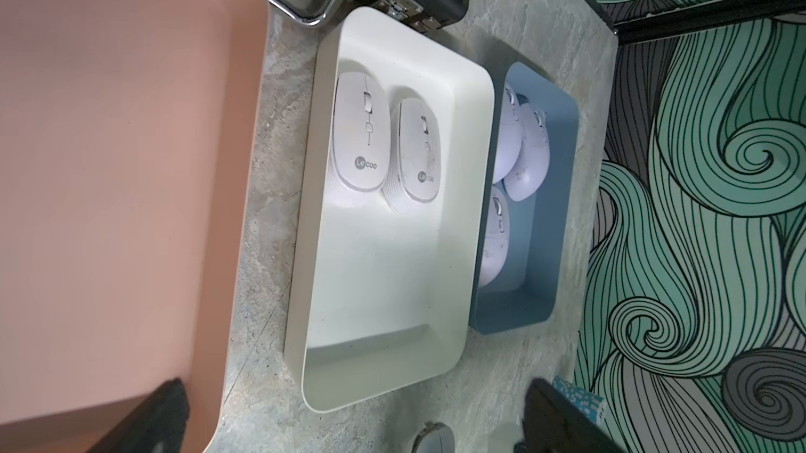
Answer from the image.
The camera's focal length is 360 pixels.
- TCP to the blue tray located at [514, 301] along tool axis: 29.1 cm
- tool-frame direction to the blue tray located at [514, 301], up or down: Down
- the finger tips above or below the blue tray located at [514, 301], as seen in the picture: Below
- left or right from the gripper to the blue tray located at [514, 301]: Right
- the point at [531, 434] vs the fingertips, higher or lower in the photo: Lower
